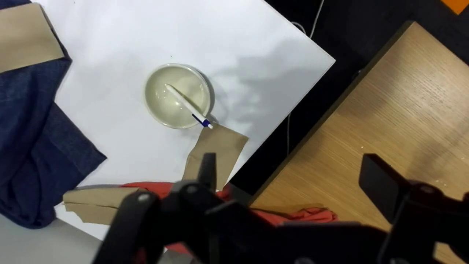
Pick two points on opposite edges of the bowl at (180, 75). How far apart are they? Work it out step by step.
Actual size ≈ 13.2 cm
Edge pixels: (144, 96), (210, 96)
Size in the image = 210 − 144 = 66 px
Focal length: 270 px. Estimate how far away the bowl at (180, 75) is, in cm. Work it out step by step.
Distance = focal length × actual size ÷ size in the image = 270 × 13.2 ÷ 66 = 54.0 cm
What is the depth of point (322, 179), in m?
0.657
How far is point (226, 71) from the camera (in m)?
0.559
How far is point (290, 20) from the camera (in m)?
1.272
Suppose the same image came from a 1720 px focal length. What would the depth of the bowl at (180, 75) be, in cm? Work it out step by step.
Distance = focal length × actual size ÷ size in the image = 1720 × 13.2 ÷ 66 = 344.0 cm
